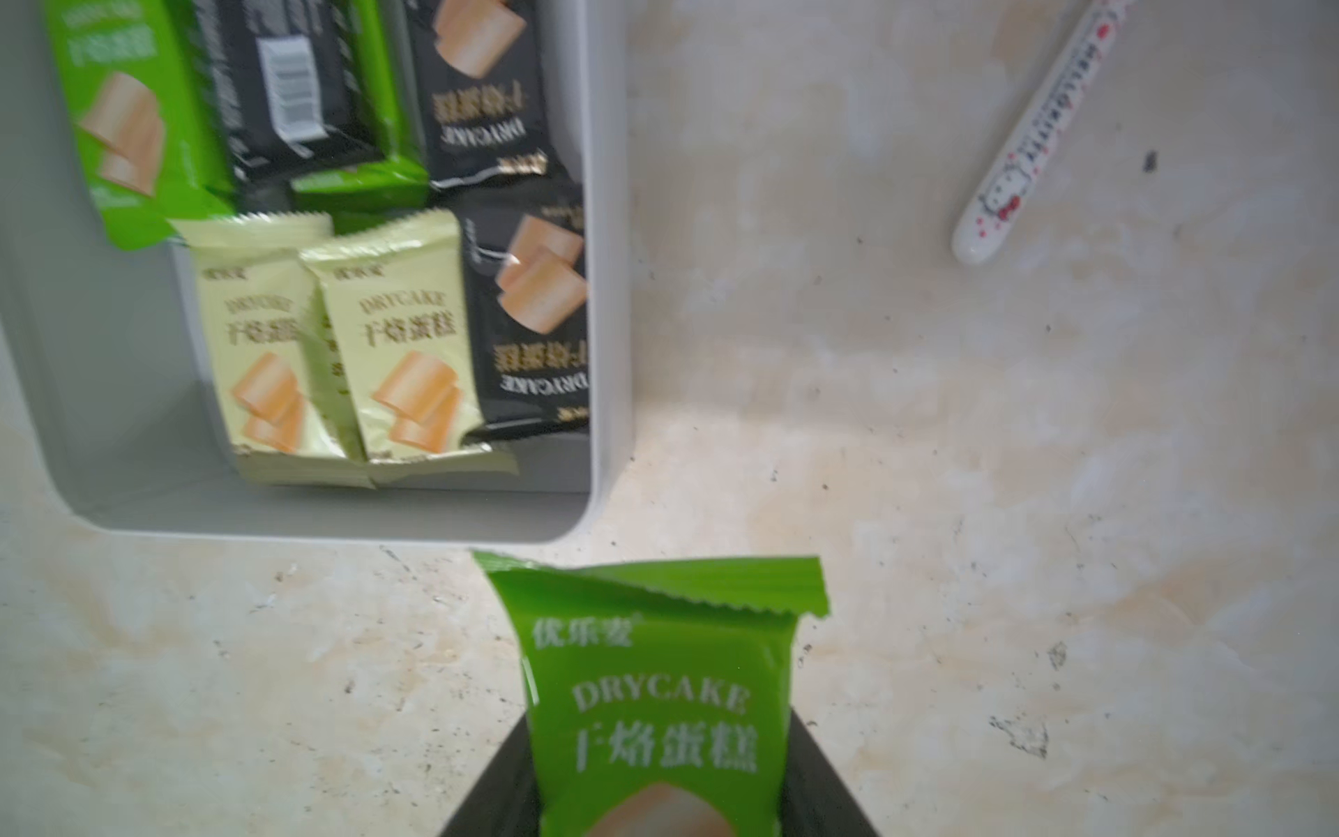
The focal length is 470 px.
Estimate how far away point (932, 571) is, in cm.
19.2
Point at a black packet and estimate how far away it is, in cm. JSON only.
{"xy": [290, 106], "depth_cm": 14.5}
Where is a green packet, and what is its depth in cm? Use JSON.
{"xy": [150, 152], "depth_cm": 15.0}
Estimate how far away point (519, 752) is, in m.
0.076
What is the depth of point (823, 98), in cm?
16.0
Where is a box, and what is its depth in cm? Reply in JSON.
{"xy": [109, 353], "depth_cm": 16.5}
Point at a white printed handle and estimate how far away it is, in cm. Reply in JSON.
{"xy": [997, 201], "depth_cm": 15.2}
